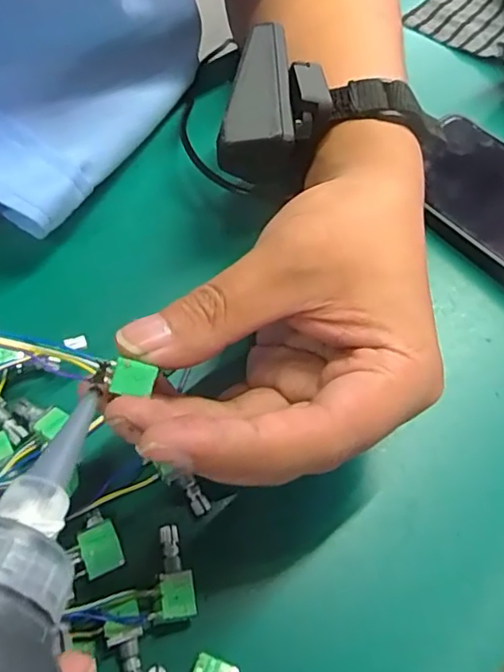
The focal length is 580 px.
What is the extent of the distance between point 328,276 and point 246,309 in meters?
0.029

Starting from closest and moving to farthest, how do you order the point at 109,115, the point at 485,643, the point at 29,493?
1. the point at 29,493
2. the point at 485,643
3. the point at 109,115

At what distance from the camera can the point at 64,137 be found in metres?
0.251

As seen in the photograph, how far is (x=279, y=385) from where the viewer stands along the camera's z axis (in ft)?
0.683

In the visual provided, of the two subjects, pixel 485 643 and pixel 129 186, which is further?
pixel 129 186

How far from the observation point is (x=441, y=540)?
0.741 ft

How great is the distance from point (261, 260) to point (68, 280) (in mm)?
121

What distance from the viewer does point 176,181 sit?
299mm

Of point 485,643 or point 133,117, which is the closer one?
point 485,643

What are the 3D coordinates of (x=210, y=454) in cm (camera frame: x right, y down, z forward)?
(-1.0, 2.9, 14.8)

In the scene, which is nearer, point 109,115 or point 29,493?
point 29,493

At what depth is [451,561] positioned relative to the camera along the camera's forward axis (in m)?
0.223

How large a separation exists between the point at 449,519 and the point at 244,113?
0.179 metres

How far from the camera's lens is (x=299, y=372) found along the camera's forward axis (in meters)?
0.207

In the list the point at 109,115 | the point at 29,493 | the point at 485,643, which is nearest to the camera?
the point at 29,493

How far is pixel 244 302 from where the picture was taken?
0.181m

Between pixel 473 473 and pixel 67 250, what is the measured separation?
0.204m

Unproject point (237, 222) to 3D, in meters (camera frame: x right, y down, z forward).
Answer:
(-0.007, -0.058, 0.285)

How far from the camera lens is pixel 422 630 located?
21.2cm

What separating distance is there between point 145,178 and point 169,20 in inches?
3.14

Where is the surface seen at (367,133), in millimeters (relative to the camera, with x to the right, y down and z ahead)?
(49, -87, 241)

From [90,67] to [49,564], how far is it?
0.710ft

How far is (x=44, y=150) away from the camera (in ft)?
0.794
